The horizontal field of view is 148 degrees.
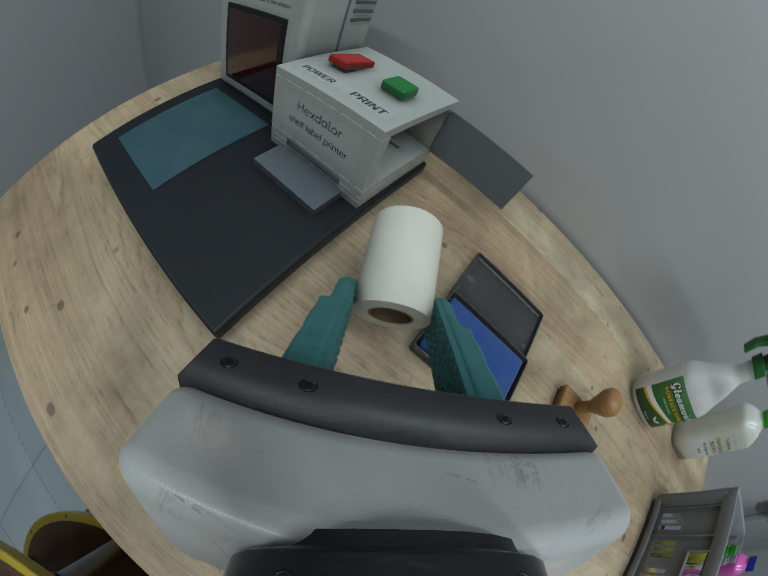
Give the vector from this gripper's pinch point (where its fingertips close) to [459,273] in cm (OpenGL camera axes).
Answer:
(7.6, 2.6, -12.5)

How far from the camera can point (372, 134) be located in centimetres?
20.4

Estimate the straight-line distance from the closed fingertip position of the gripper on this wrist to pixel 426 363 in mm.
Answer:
92

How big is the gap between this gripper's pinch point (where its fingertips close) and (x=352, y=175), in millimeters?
130

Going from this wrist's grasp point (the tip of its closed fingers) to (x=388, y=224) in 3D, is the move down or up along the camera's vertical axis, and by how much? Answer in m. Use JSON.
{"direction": "up", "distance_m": 0.049}

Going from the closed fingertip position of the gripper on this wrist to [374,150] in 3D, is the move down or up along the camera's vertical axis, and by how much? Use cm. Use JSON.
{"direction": "up", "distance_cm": 11.8}

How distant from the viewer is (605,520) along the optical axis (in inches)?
1.43

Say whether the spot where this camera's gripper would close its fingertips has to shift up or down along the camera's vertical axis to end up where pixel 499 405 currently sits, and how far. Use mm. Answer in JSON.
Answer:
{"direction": "down", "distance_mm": 21}

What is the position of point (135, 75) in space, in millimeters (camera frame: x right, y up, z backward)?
(-1341, 1147, -902)

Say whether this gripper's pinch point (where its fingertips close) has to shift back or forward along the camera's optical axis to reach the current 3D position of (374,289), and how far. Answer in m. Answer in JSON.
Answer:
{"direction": "back", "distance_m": 0.026}

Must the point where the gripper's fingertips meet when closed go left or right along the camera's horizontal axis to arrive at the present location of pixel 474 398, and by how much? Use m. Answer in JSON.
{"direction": "right", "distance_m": 0.020}

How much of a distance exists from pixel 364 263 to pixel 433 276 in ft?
0.14

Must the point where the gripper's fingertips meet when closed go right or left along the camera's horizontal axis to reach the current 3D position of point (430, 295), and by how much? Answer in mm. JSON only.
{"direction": "right", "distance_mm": 22}

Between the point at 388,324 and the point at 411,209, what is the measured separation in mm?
74

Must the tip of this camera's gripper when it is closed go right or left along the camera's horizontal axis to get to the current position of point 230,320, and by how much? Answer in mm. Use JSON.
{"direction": "left", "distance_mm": 119}

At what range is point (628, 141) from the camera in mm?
262

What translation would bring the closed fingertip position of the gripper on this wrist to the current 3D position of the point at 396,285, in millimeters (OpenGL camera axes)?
(2, 12, 28)

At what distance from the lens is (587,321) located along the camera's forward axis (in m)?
0.35

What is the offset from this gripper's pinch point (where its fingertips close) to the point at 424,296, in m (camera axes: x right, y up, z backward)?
(0.017, 0.006, 0.023)

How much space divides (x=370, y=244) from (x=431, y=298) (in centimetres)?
4.9
